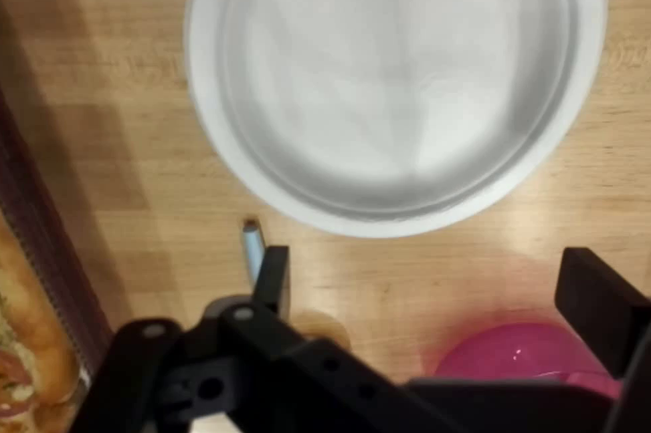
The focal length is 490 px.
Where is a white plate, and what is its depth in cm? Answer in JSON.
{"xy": [395, 90], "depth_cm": 20.8}
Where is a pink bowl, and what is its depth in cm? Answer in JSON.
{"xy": [508, 353], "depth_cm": 26.7}
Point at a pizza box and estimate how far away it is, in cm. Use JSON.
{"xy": [7, 144], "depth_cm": 19.2}
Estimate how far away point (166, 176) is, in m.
0.224
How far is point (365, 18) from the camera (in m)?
0.191
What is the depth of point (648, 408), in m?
0.078
